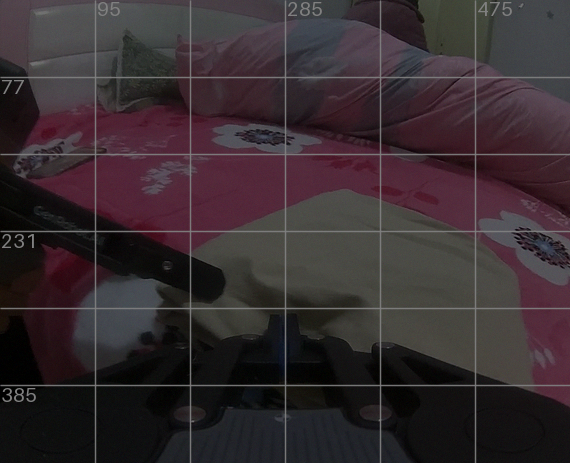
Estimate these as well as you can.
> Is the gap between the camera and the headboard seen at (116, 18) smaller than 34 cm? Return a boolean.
False
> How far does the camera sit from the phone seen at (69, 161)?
44.8 cm.
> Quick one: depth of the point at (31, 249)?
13.4 cm.
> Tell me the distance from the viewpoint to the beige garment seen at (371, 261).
22.9 cm.
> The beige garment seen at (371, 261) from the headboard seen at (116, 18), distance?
115.7 cm.
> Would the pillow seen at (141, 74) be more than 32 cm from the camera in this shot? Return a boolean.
True
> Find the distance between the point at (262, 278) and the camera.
15.6 cm.
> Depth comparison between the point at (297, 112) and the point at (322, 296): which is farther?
The point at (297, 112).
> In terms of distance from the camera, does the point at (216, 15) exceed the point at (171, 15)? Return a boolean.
True
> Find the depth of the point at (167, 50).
101.4 cm.
